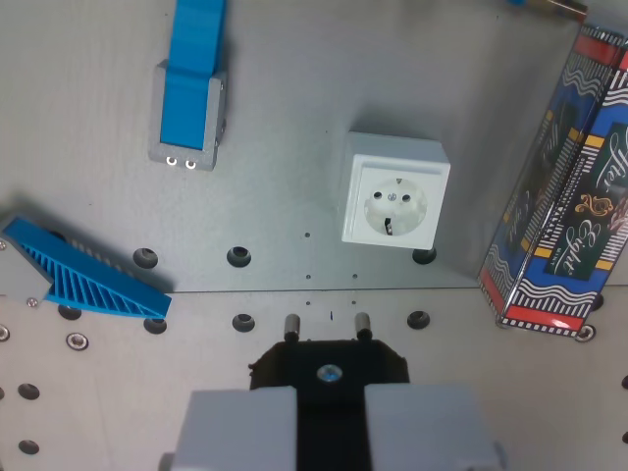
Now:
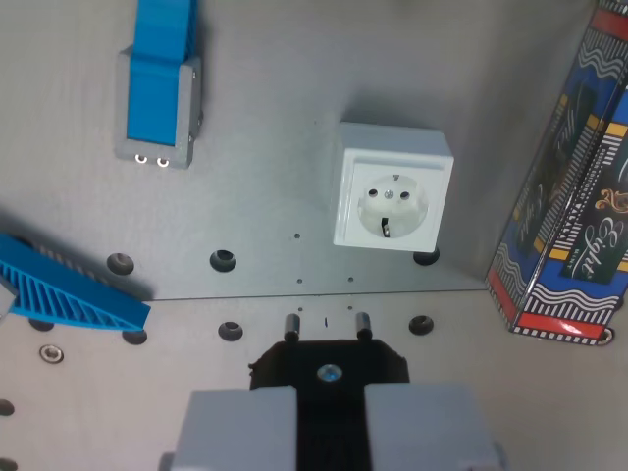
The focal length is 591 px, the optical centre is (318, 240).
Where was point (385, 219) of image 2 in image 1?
[388, 219]
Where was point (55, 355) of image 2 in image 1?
[80, 343]
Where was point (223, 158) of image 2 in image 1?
[242, 162]
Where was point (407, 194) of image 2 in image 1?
[408, 197]
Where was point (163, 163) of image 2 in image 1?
[191, 165]
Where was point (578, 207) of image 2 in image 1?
[560, 210]
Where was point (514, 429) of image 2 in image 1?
[504, 420]
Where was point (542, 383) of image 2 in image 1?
[529, 376]
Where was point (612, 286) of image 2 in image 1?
[591, 282]
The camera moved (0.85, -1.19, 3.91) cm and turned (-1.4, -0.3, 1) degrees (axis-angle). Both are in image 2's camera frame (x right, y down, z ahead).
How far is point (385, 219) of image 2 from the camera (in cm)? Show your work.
Match in image 1: (388, 219)
Lens distortion: small
Corrected for the turn = (388, 219) rotated by (1.4, 0.3, -1) degrees = (391, 203)
Shift in y = 203 − 219 = -16 px
Pixels from centre = 203 − 240 = -37 px
Depth = (focal length × move down − pixels from centre × move ahead) / shift = (591 × (-1.19) − (-37) × 3.91) / (-16) = (-703.29 − (-144.67)) / (-16) = -558.62 / (-16) = 34.9 cm
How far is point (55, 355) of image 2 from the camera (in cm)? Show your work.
Match in image 1: (80, 343)
Lens distortion: small
Corrected for the turn = (80, 343) rotated by (1.4, 0.3, -1) degrees = (86, 332)
Shift in x = 86 − 55 = 31 px
Pixels from centre = 86 − 318 = -232 px
Depth = (focal length × move right − pixels from centre × move ahead) / shift = (591 × 0.85 − (-232) × 3.91) / 31 = (502.35 − (-907.12)) / 31 = 1409.47 / 31 = 45.5 cm
